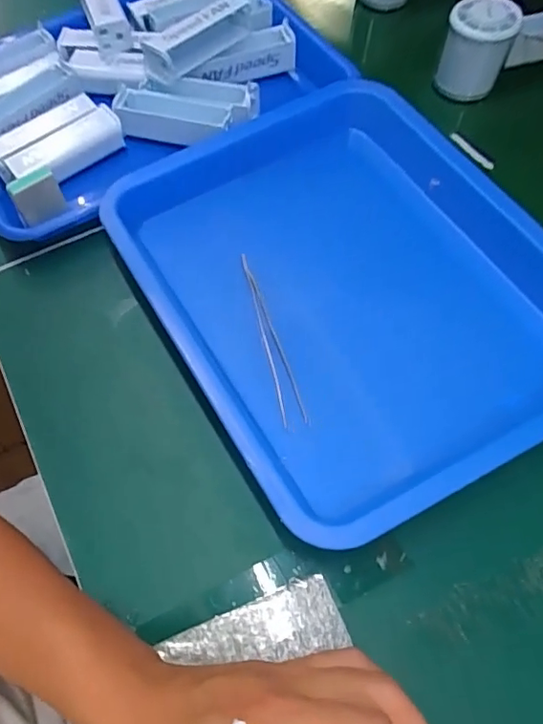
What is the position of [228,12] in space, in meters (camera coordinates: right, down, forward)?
(-0.041, -0.297, 0.506)

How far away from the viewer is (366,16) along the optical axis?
0.631 m

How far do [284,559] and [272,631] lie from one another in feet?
0.147

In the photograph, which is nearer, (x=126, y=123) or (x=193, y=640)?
(x=193, y=640)

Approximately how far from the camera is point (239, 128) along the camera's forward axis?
46.8cm

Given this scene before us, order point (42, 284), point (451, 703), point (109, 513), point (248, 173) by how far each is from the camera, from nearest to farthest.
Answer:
point (451, 703)
point (109, 513)
point (42, 284)
point (248, 173)

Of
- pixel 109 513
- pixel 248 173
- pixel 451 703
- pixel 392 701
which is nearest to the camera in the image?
pixel 392 701

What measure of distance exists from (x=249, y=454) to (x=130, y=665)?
0.447ft

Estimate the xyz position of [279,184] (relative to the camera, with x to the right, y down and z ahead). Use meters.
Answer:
(0.004, -0.148, 0.486)

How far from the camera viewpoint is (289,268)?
51.9 centimetres

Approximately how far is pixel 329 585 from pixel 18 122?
1.526ft

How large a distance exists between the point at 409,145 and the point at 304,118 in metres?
0.088

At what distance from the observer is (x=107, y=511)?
0.381 metres

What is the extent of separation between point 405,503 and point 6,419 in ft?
2.546

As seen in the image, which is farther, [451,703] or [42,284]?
[42,284]

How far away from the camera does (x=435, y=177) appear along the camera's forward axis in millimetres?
454

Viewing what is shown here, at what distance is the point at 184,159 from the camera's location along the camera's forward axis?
0.456 m

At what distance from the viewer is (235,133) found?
1.519 feet

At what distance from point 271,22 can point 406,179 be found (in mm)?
205

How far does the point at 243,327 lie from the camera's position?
0.514 metres

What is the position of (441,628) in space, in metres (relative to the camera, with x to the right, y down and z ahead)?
(0.097, 0.154, 0.303)

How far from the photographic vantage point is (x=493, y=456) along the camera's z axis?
0.326 meters
